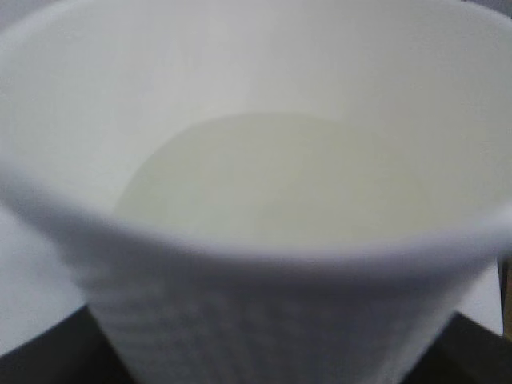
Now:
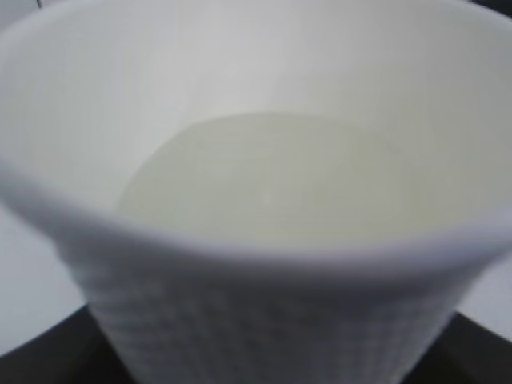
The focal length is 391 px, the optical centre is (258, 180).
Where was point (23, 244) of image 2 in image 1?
out of view
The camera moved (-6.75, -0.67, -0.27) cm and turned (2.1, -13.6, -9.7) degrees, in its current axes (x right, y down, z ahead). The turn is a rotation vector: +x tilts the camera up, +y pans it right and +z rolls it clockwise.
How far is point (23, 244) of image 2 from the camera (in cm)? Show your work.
In image 1: out of view, so can't triangulate
Depth by eye ≈ 33.0 cm
